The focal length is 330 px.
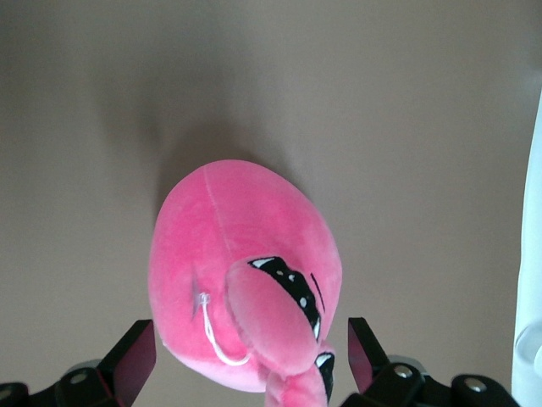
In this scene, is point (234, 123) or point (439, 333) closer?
point (234, 123)

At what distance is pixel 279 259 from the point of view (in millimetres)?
177

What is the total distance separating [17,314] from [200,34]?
315 mm

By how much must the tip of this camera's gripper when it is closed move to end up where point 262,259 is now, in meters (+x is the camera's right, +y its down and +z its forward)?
(0.005, -0.031, 0.009)

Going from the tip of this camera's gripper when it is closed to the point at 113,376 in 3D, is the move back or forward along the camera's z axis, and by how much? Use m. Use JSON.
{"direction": "back", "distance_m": 0.051}

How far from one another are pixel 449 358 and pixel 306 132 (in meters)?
0.32

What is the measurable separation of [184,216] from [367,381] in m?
0.15

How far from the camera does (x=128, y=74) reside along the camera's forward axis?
11.23 inches

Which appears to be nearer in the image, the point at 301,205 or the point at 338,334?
the point at 301,205

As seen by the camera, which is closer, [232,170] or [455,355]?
[232,170]

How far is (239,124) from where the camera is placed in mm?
305

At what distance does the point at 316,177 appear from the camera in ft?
1.06

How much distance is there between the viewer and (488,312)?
381 millimetres

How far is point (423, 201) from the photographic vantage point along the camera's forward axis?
343 mm

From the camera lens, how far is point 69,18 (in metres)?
0.27

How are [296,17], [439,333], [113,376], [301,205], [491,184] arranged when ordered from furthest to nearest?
[439,333] > [491,184] > [296,17] > [301,205] > [113,376]

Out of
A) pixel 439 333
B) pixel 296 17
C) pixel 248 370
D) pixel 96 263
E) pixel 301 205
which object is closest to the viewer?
pixel 248 370

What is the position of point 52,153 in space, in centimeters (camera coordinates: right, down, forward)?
(-19.7, -4.6, 29.0)

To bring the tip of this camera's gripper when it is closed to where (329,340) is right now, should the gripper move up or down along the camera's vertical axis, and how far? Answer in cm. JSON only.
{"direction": "down", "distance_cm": 9.0}

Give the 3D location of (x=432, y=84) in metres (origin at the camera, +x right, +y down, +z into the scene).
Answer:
(0.157, -0.119, 0.320)

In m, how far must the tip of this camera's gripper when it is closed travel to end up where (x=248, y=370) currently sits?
0.05

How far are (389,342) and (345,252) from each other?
0.411ft

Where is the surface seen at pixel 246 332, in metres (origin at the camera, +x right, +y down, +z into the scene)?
(-0.012, 0.058, 0.148)

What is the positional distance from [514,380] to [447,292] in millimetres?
159

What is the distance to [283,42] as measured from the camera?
29.6 centimetres

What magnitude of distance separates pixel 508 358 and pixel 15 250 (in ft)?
1.82

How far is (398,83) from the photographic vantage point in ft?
1.04
